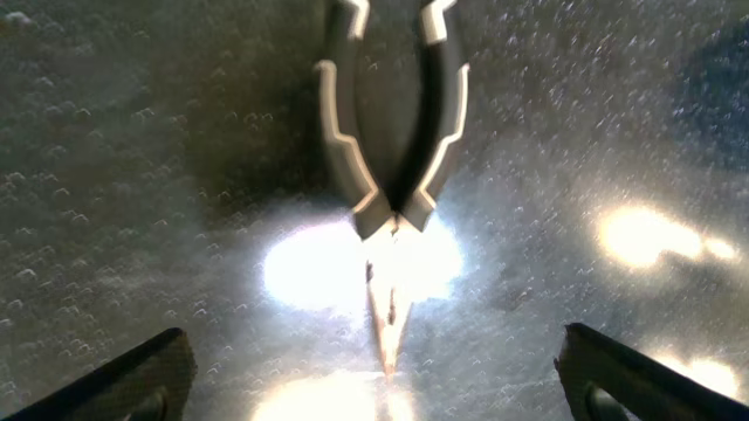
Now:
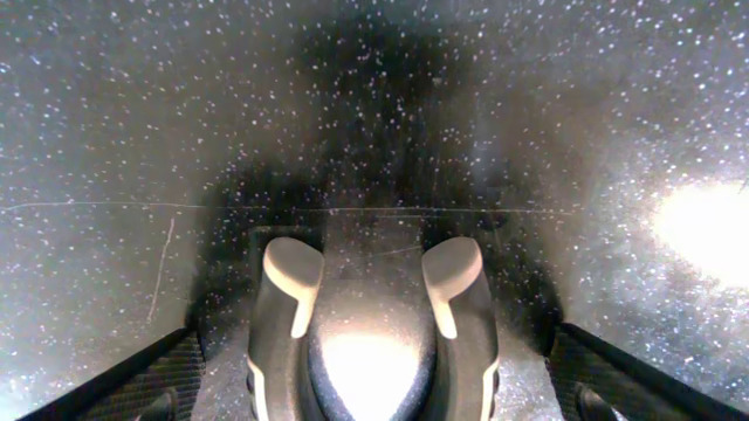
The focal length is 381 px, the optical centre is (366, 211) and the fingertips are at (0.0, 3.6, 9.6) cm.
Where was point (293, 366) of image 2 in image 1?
[356, 71]
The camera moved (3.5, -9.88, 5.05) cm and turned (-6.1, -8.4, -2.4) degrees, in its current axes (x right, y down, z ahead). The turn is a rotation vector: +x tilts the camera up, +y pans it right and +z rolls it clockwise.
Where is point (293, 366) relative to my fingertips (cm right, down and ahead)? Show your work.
In image 1: (356, 71)
Lens distortion: small
Corrected for the turn = (356, 71) rotated by (6.1, 8.4, 2.4) degrees = (420, 22)
Disparity in y = 22 − 366 = -344 px
Pixels from centre = 22 − 211 = -189 px
Depth = (focal length × move down − pixels from centre × move ahead) ÷ disparity = (381 × (-9.88) − (-189) × 5.05) ÷ (-344) = (-3764.28 − (-954.45)) ÷ (-344) = -2809.83 ÷ (-344) = 8.2 cm
Right of the camera = (x − centre x) × depth ÷ focal length = (293 − 366) × 8.2 ÷ 381 = -1.6 cm
Down from the camera = (y − centre y) × depth ÷ focal length = (366 − 211) × 8.2 ÷ 381 = 3.3 cm
Offset = (right, down, depth) − fingertips = (-1.6, 3.3, 8.2) − (0.0, 3.6, 9.6) = (-1.6, -0.3, -1.4) cm
Would the fingertips close on that exact spot? yes
